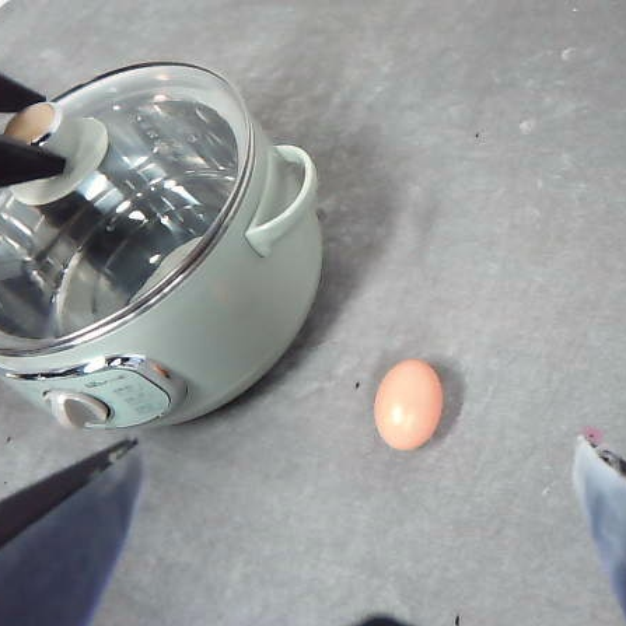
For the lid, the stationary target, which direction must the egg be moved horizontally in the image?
Left
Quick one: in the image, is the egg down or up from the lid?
Down
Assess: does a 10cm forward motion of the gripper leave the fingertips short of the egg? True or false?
True
